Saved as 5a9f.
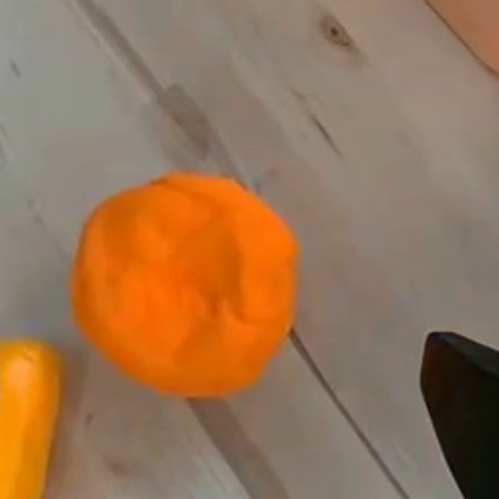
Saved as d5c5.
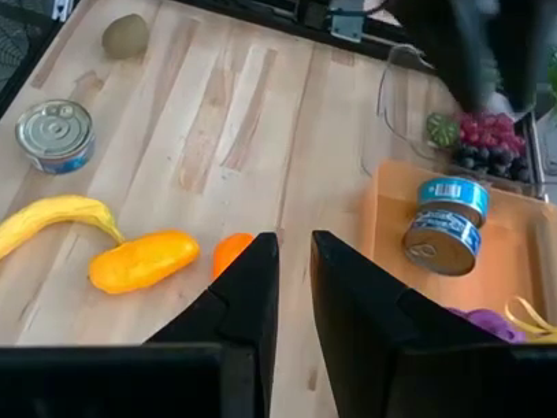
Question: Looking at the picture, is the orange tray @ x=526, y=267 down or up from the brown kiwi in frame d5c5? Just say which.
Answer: down

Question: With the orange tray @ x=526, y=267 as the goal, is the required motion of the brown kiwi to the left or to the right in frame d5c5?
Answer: right

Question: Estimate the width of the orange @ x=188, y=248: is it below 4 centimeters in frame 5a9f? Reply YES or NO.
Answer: NO.

